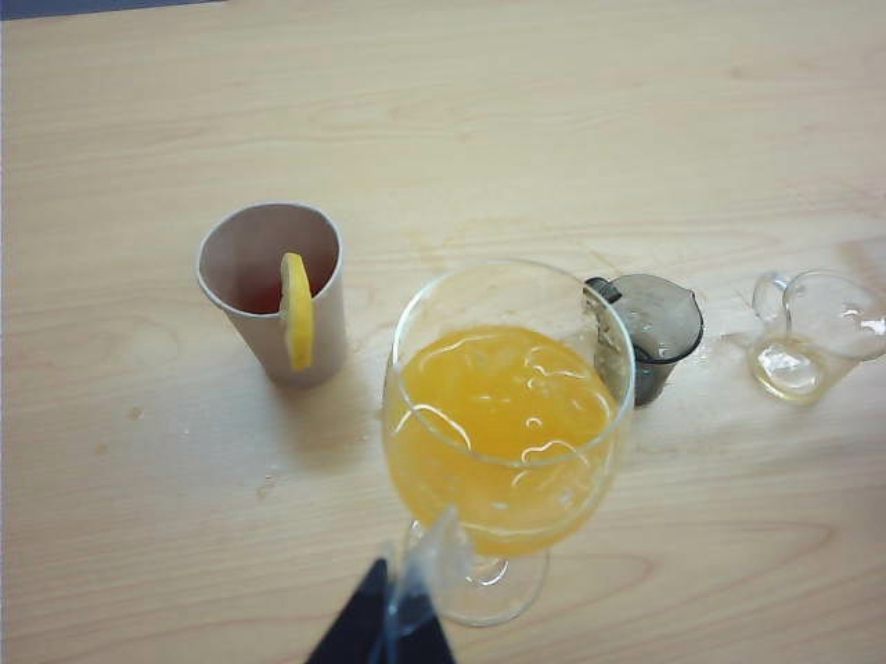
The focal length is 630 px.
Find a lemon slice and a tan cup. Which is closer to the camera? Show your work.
Lemon slice: at (296, 307), depth ≈ 27.0 cm
Tan cup: at (241, 252), depth ≈ 34.5 cm
Depths: 27.0 < 34.5
Answer: lemon slice
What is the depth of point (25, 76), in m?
0.533
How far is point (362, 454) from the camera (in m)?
0.358
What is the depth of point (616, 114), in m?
0.525
